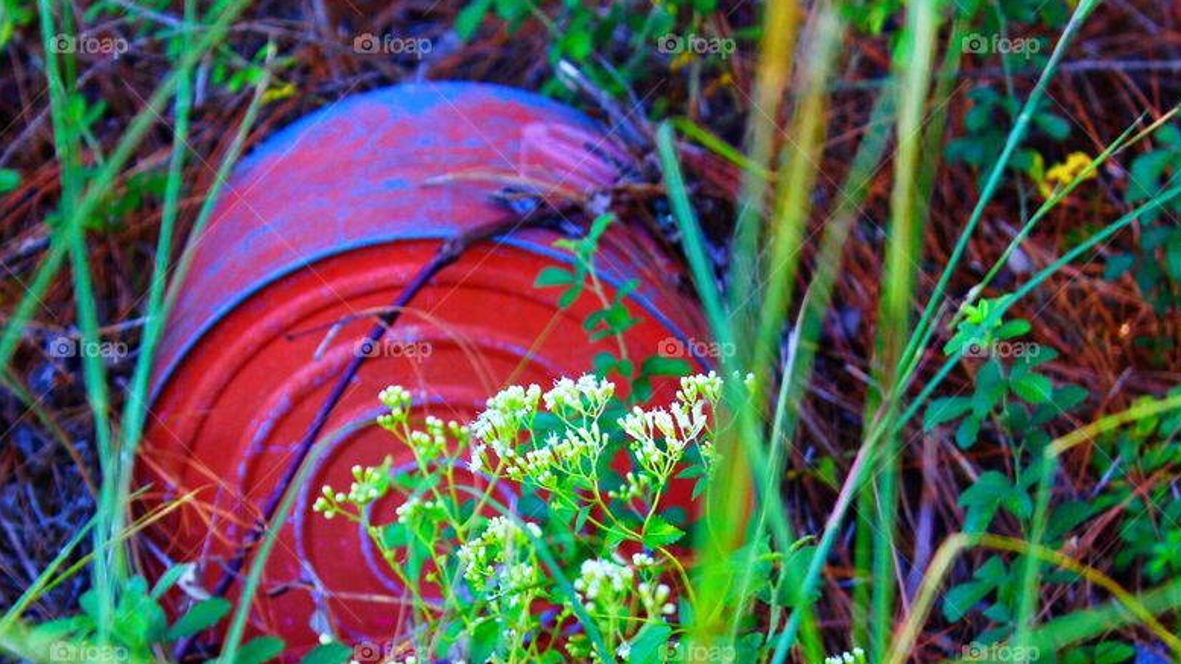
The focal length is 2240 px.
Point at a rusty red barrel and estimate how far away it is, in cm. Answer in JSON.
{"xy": [329, 315], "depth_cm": 136.4}
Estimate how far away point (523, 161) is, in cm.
143.0
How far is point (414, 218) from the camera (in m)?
1.369
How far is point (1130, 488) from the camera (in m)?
1.422
